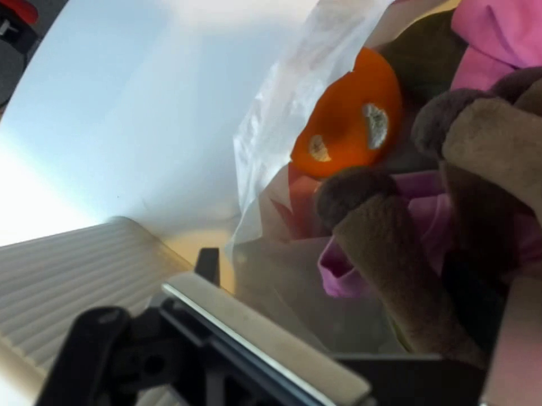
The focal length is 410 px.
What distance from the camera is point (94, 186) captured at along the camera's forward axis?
317 millimetres

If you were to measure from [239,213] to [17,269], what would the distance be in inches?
5.70

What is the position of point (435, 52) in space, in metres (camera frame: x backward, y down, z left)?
(-0.241, -0.086, -0.093)

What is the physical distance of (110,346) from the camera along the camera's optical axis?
90 millimetres

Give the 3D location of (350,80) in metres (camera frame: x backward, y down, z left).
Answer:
(-0.221, -0.065, -0.042)

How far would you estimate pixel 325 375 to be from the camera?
0.077m

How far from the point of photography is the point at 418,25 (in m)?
0.248

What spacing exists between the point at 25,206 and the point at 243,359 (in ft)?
1.034

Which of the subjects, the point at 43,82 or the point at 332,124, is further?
the point at 43,82

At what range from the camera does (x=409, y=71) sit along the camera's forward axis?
24.7 centimetres

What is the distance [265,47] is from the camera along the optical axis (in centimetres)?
28.4

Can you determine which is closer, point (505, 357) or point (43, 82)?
point (505, 357)

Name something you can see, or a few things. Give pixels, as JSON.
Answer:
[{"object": "toy", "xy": [518, 147]}]

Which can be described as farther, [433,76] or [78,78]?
[78,78]

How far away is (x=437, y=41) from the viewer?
0.240 meters

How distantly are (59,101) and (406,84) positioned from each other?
0.257 metres

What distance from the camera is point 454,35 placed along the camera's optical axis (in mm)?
235

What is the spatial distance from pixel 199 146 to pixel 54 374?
23.0 cm
